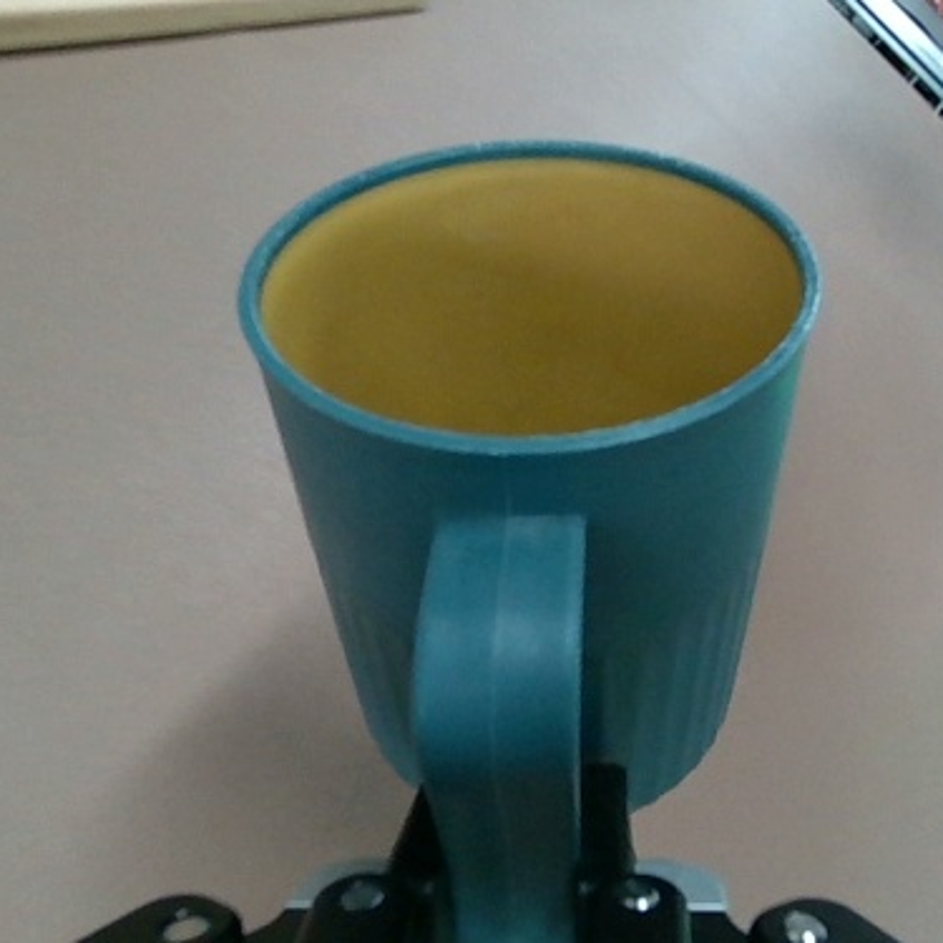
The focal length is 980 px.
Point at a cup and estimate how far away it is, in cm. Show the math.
Position in the image: (529, 348)
Opposite edges: (483, 147), (679, 778)
Size in the image = sqrt((679 - 483)^2 + (778 - 147)^2) = 661 px
Actual size: about 10.8 cm
Distance = focal length * actual size / size in the image = 980 * 10.8 / 661 = 16.0 cm
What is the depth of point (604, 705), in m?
0.143
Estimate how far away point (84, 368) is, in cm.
27.4
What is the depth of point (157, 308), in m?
0.302
